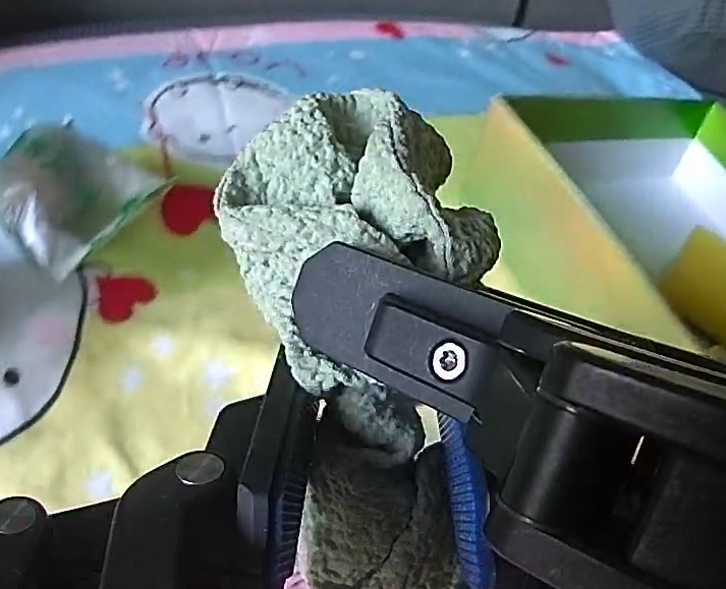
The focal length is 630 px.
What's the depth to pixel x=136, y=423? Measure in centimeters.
It's about 22.6 cm away.
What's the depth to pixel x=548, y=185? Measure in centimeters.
It's about 26.4 cm away.
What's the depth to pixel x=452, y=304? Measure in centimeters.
It's about 8.0 cm away.
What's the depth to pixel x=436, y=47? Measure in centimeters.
It's about 47.4 cm away.
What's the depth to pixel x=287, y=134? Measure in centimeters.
It's about 12.5 cm away.
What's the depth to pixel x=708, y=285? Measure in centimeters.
It's about 29.5 cm away.
